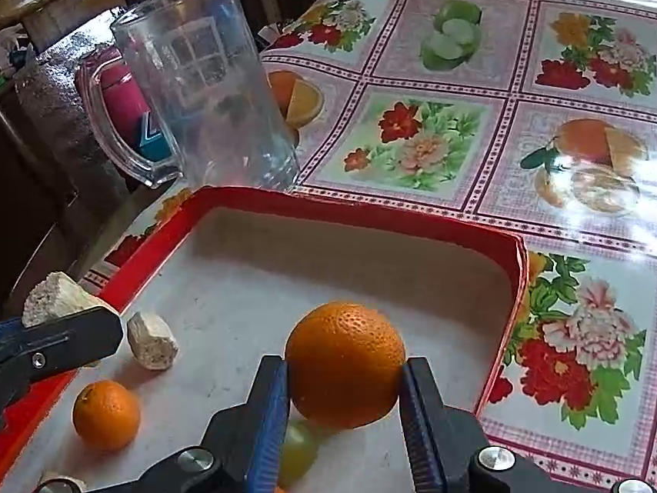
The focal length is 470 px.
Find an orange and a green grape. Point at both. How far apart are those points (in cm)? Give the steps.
Orange: pixel (343, 351), depth ≈ 11.7 cm
Green grape: pixel (300, 445), depth ≈ 16.6 cm
Offset across the image ≈ 5.0 cm
Depth offset = 16.6 - 11.7 = 4.9 cm
Distance = √(offset across the image² + depth offset²) = √(5.0² + 4.9²) = 7.0 cm
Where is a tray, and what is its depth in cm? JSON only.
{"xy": [236, 264], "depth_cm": 27.3}
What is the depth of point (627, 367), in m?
0.17
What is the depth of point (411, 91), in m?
0.35
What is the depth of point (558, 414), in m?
0.17
